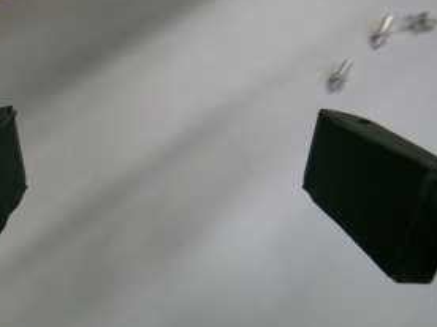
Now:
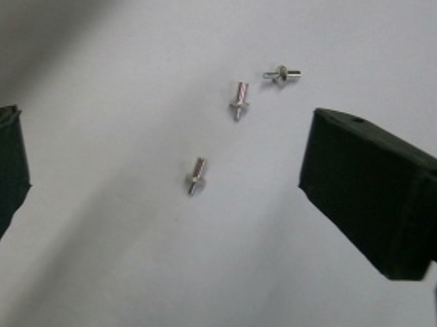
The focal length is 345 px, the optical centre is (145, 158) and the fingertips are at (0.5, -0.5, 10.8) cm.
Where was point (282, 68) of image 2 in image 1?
[423, 14]
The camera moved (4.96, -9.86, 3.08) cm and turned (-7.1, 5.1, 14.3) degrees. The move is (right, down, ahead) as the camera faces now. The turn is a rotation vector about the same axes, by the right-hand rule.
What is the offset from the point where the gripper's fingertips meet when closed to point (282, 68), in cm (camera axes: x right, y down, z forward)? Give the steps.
Match in image 1: (423, 14)
Lens distortion: small
Corrected for the turn = (423, 14) rotated by (7.1, -5.1, -14.3) degrees = (345, -91)
Parallax in y = -91 - 68 = -159 px
Pixels from centre = -91 - 158 = -249 px
Depth = (focal length * move down - pixels from centre * move ahead) / parallax = (345 * (-9.86) - (-249) * 3.08) / (-159) = (-3401.7 - (-766.92)) / (-159) = -2634.78 / (-159) = 16.6 cm
Right of the camera = (x - centre x) * depth / focal length = (282 - 145) * 16.6 / 345 = 6.6 cm
Down from the camera = (y - centre y) * depth / focal length = (68 - 158) * 16.6 / 345 = -4.3 cm
From the fingertips = (right, down, depth) - fingertips = (6.6, -4.3, 16.6) - (0.5, -0.5, 10.8) = (6.1, -3.8, 5.8) cm
Between the fingers? no
